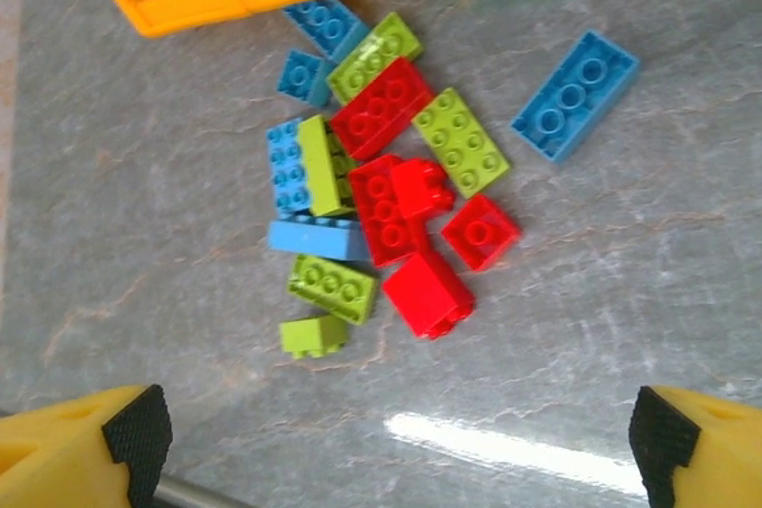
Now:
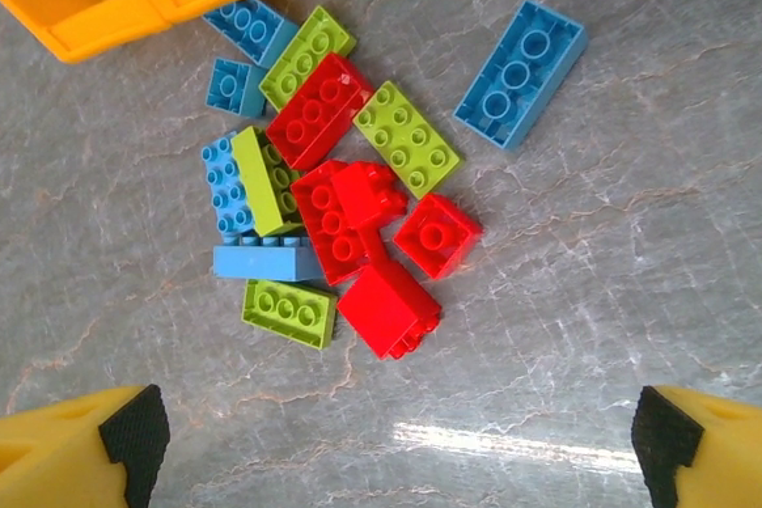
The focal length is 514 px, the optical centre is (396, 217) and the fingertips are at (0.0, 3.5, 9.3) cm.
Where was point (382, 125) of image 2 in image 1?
[440, 127]
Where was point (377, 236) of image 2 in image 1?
[423, 227]
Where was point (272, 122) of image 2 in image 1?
[337, 113]
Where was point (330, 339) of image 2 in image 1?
[368, 317]
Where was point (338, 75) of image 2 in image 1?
[404, 77]
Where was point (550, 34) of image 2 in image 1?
[607, 64]
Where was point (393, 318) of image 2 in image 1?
[433, 303]
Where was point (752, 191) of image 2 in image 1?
out of view
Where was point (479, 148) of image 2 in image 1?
[527, 158]
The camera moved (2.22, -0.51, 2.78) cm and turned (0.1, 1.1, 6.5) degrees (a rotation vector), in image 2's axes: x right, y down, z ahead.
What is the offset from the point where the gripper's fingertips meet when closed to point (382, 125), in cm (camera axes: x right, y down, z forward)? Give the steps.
Same point in image 1: (440, 127)
Lens distortion: small
Without the rotation = (440, 127) rotated by (-0.1, -1.1, -6.5) degrees = (420, 124)
Parallax in x = 420 - 382 = 38 px
Pixels from centre = 420 - 396 = 24 px
Depth = (focal length · move right - pixels from centre · move ahead) / parallax = (514 · 2.22 - 24 · 2.78) / 38 = (1141.08 - 66.72) / 38 = 1074.36 / 38 = 28.3 cm
Right of the camera = (x - centre x) · depth / focal length = (382 - 396) · 28.3 / 514 = -0.8 cm
Down from the camera = (y - centre y) · depth / focal length = (125 - 217) · 28.3 / 514 = -5.1 cm
From the fingertips = (right, down, depth) - fingertips = (-0.8, -5.1, 28.3) - (0.0, 3.5, 9.3) = (-0.8, -8.6, 19.0) cm
Between the fingers? no
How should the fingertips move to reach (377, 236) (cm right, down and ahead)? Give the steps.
Same point in image 1: (423, 227)
Lens distortion: small
Without the rotation = (423, 227) rotated by (-0.1, -1.1, -6.5) degrees = (414, 225)
Parallax in x = 414 - 377 = 37 px
Pixels from centre = 414 - 396 = 18 px
Depth = (focal length · move right - pixels from centre · move ahead) / parallax = (514 · 2.22 - 18 · 2.78) / 37 = (1141.08 - 50.04) / 37 = 1091.04 / 37 = 29.5 cm
Right of the camera = (x - centre x) · depth / focal length = (377 - 396) · 29.5 / 514 = -1.1 cm
Down from the camera = (y - centre y) · depth / focal length = (236 - 217) · 29.5 / 514 = 1.1 cm
From the fingertips = (right, down, depth) - fingertips = (-1.1, 1.1, 29.5) - (0.0, 3.5, 9.3) = (-1.1, -2.4, 20.2) cm
Between the fingers? no
